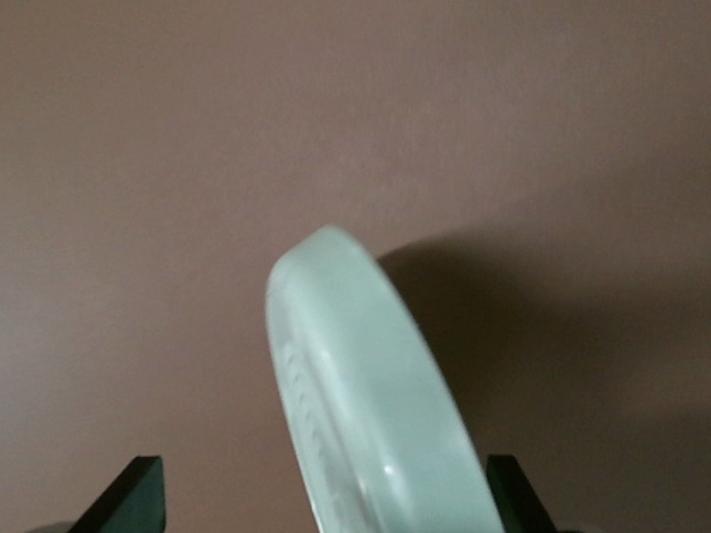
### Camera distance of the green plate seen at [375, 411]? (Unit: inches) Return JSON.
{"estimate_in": 4.8}

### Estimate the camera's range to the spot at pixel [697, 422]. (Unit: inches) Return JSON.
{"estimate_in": 8.3}

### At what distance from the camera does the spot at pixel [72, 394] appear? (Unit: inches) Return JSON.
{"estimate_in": 15.3}

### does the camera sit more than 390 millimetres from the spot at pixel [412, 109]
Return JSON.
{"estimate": false}

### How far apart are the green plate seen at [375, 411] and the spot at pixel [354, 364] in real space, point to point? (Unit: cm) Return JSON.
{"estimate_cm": 1.1}

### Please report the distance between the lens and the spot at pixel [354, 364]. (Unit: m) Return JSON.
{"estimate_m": 0.125}

